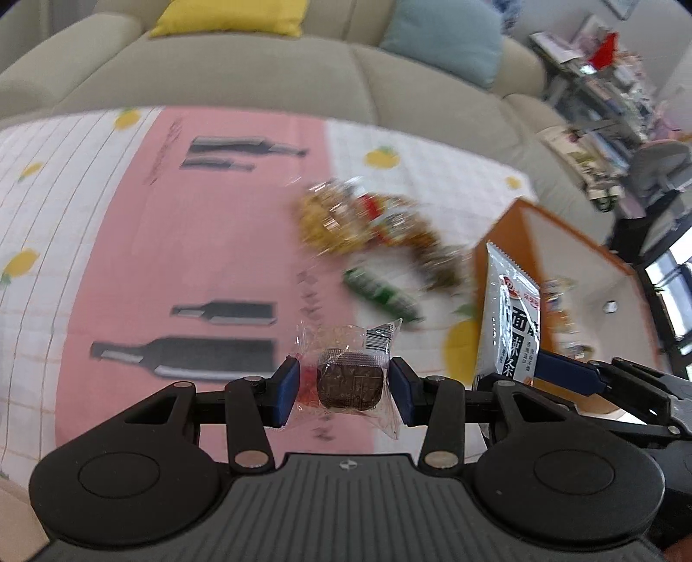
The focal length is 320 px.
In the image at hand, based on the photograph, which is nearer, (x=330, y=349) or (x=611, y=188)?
(x=330, y=349)

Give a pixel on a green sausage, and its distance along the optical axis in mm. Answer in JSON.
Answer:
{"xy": [381, 293], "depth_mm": 328}

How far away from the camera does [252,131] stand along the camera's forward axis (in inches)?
17.44

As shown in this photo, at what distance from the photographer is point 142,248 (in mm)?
292

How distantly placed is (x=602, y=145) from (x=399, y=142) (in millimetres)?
955

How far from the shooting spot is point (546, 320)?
0.25 metres

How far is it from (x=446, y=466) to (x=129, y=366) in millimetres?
277

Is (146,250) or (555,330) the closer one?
(146,250)

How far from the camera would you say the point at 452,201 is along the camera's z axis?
493 mm

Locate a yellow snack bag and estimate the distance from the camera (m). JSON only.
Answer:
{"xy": [328, 220], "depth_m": 0.351}

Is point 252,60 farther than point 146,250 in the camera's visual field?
Yes

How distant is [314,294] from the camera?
329 millimetres

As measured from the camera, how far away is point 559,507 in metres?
0.04

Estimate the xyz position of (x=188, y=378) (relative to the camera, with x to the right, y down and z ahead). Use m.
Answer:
(-0.137, 0.076, 0.246)

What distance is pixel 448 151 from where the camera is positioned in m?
0.59

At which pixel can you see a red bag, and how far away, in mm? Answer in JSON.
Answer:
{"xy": [402, 225], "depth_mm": 361}

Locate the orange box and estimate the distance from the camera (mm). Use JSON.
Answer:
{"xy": [562, 242], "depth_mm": 381}

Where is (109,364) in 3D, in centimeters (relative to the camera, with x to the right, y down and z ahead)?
(-21.4, 6.6, 22.4)

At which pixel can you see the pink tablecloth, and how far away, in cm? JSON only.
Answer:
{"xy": [208, 260], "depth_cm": 31.1}

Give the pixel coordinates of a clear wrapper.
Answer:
[350,388]

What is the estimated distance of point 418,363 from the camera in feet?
1.06

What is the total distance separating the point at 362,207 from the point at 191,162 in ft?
0.79

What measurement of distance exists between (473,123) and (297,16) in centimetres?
60.7
